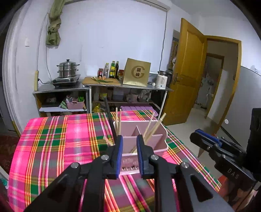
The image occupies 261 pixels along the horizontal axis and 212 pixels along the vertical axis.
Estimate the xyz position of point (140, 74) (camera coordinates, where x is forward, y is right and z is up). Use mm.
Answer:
(1107, 130, 432)

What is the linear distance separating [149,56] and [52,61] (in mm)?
1539

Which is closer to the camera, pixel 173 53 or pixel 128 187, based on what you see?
pixel 128 187

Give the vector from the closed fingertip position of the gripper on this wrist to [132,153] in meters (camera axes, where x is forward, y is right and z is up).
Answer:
(0.094, 0.008, -0.065)

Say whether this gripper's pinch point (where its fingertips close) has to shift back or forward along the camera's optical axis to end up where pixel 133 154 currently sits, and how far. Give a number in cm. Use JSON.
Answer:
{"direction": "forward", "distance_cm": 9.1}

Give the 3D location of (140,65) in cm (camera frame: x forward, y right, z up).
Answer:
(104.5, 13.3, 52.1)

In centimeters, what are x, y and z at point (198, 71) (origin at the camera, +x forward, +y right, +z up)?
(143.1, 129.8, 76.3)

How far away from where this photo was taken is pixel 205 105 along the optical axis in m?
3.250

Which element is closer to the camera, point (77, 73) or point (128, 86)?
point (128, 86)

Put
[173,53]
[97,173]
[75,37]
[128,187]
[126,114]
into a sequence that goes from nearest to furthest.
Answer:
[97,173] → [128,187] → [126,114] → [75,37] → [173,53]

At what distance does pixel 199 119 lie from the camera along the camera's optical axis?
7.614ft

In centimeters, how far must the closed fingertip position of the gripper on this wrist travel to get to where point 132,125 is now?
16.8

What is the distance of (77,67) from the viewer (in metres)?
1.221

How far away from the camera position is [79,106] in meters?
1.067

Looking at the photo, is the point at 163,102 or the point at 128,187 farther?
the point at 163,102

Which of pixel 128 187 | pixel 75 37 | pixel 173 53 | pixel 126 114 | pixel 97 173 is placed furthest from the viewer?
pixel 173 53

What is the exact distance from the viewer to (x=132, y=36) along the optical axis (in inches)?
47.57

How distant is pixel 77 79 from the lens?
99.2 centimetres

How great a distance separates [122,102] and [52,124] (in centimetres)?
117.6

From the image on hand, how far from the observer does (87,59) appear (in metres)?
1.218

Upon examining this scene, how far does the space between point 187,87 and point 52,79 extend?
7.280ft

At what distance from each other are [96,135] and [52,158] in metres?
0.214

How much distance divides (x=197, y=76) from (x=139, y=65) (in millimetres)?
1266

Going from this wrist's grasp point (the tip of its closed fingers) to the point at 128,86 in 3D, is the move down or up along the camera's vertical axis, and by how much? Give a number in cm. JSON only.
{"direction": "up", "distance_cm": 32.3}

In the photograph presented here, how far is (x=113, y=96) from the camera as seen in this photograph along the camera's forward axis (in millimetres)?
1478

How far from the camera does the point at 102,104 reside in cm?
153.8

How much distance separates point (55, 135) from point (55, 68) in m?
1.316
